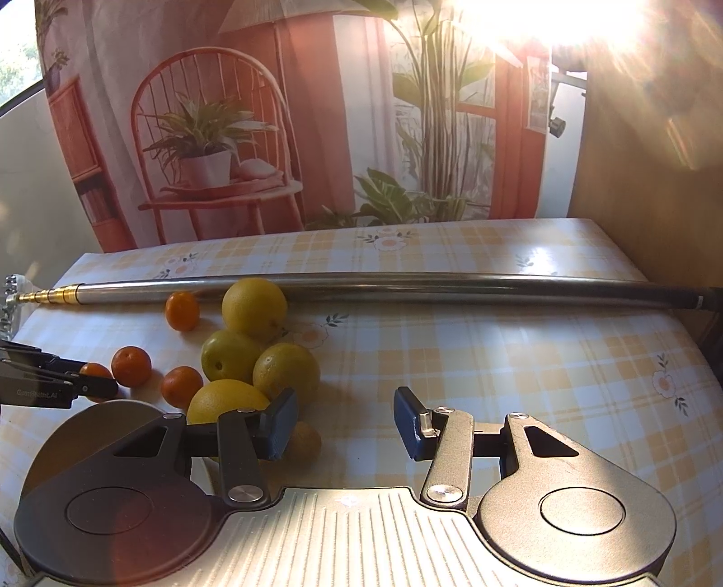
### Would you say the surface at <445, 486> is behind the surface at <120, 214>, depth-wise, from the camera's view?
no

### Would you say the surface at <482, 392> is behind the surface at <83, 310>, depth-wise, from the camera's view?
no

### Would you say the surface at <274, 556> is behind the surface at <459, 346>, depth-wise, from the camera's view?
no

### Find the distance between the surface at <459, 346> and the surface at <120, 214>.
It's about 0.972 m.

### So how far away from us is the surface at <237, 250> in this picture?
The camera is 0.432 m from the surface at <237, 250>.

